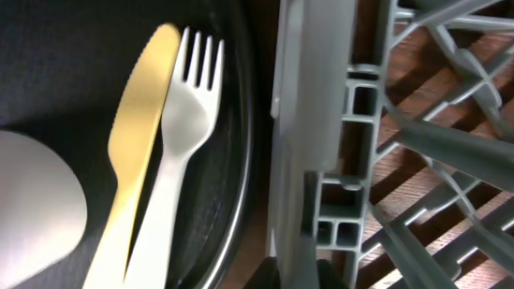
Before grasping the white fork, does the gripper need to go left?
yes
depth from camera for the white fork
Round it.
Depth: 15 cm.
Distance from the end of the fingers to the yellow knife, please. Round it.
Roughly 11 cm.
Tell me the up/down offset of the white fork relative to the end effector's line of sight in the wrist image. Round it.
Around 3 cm up, I think.
